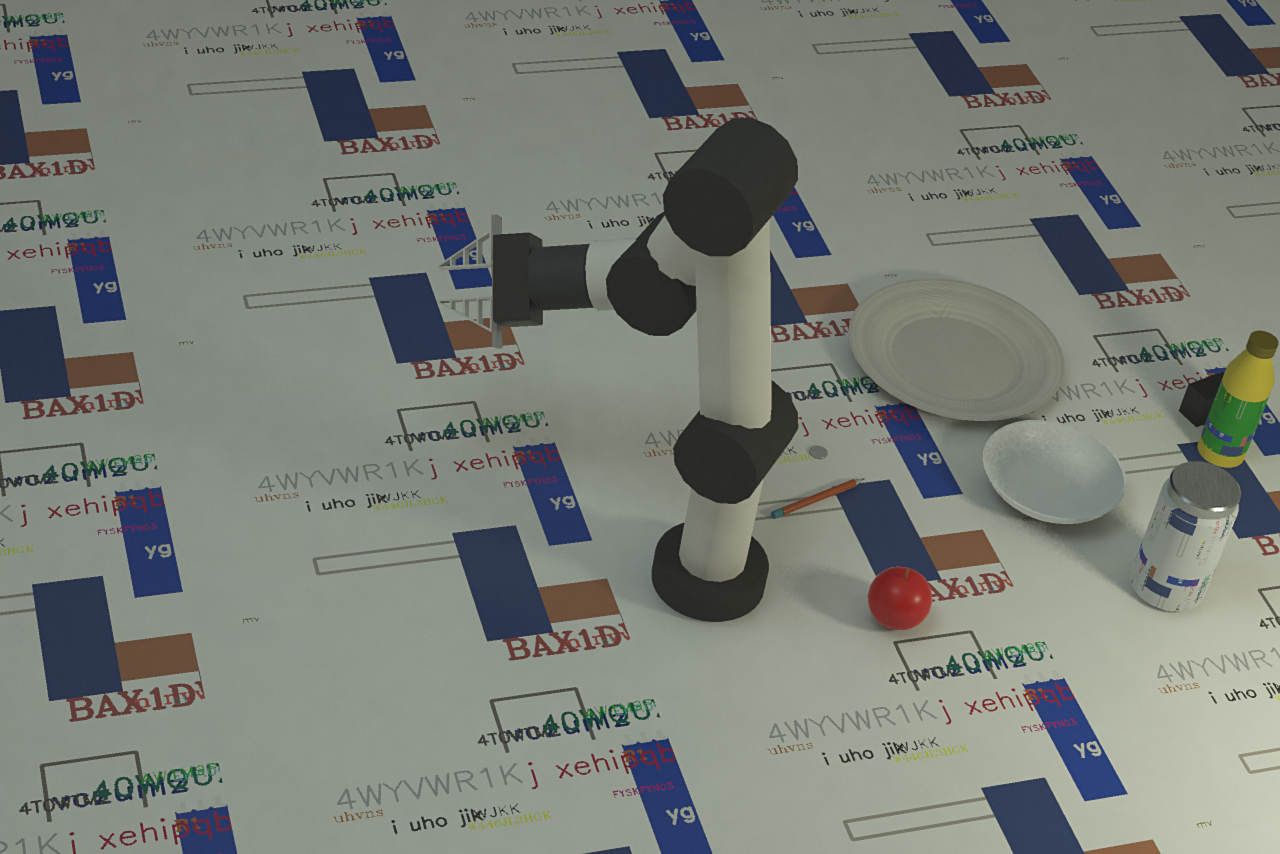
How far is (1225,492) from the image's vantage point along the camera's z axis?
2239 millimetres

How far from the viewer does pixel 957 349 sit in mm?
2575

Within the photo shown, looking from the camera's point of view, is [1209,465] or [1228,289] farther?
[1228,289]

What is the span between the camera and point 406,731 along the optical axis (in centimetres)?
208.8

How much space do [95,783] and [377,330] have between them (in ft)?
2.16

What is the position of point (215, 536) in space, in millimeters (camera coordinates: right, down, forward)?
(-404, 104, 2237)

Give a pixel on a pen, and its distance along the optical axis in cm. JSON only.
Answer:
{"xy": [815, 498], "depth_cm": 236.5}

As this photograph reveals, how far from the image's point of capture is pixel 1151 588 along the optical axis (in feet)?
7.55

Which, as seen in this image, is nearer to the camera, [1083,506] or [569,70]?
[1083,506]

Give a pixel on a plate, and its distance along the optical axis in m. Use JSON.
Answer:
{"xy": [956, 349], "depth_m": 2.574}

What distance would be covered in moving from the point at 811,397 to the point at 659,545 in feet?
1.07

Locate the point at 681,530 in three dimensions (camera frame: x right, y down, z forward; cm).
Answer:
(4.0, 10.0, 226.8)

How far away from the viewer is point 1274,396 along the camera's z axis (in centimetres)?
258.6

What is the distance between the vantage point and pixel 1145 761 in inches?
85.28

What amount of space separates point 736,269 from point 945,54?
113.3cm

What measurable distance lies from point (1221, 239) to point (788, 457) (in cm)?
70.6

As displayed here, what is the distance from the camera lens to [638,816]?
2048mm

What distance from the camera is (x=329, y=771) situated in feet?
6.71

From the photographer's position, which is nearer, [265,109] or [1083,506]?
[1083,506]
